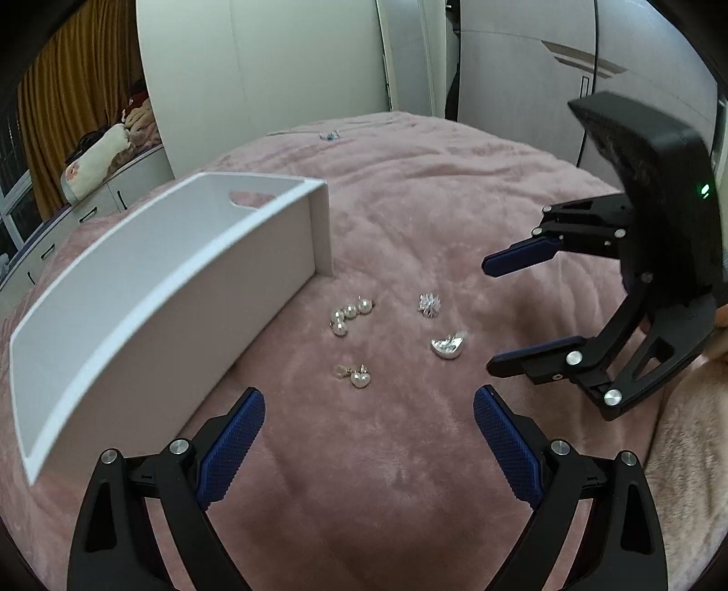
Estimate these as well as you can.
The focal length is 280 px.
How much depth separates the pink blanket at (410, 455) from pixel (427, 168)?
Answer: approximately 9.5 in
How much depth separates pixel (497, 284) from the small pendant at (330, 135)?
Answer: approximately 9.9 in
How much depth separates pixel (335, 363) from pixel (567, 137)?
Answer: approximately 31.7 in
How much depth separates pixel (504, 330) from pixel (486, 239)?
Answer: approximately 2.7 in
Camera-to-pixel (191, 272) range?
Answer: approximately 4.9 in
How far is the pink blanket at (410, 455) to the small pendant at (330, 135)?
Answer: approximately 23.2 in
